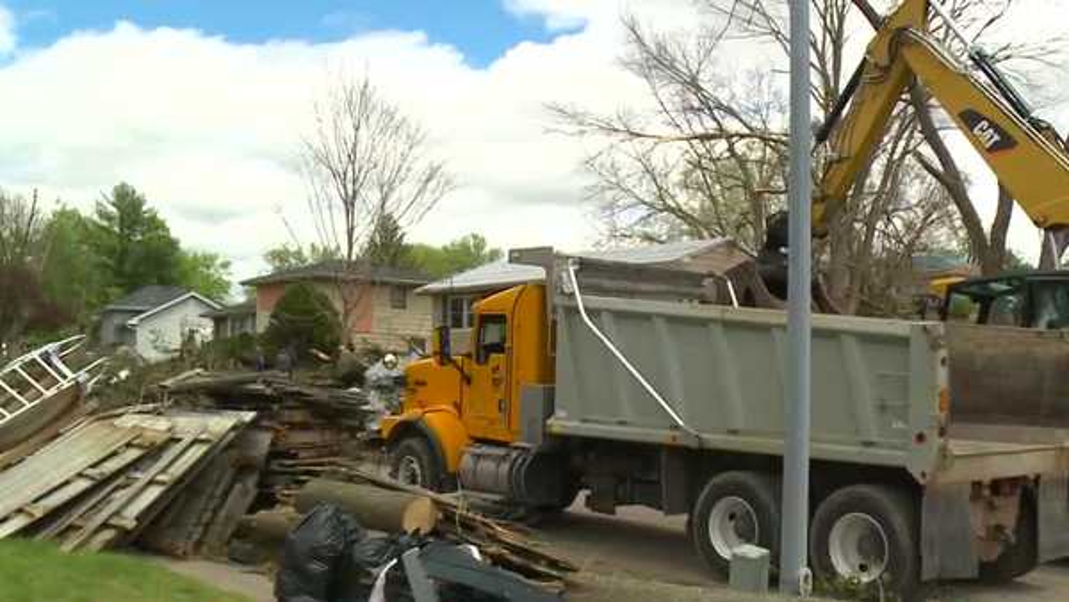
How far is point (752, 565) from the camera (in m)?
7.461
